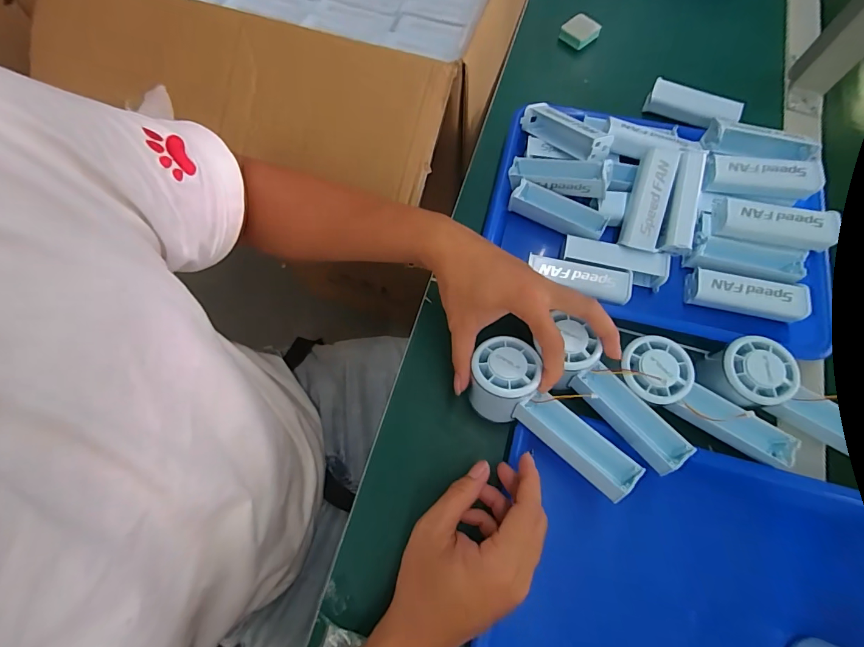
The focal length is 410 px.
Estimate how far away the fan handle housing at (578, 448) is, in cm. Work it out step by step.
Opposite edges: (522, 401), (632, 489)
Actual size ~ 11.1 cm
Apparent size = sqrt((632 - 522)**2 + (489 - 401)**2) = 141 px
Distance = focal length * actual size / apparent size = 410 * 11.1 / 141 = 32.3 cm
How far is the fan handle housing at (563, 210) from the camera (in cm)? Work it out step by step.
Opposite edges: (511, 192), (603, 233)
Actual size ~ 10.7 cm
Apparent size = sqrt((603 - 511)**2 + (233 - 192)**2) = 101 px
Distance = focal length * actual size / apparent size = 410 * 10.7 / 101 = 43.4 cm
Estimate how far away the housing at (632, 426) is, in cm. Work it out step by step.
Opposite edges: (585, 371), (681, 465)
Actual size ~ 11.0 cm
Apparent size = sqrt((681 - 585)**2 + (465 - 371)**2) = 134 px
Distance = focal length * actual size / apparent size = 410 * 11.0 / 134 = 33.7 cm
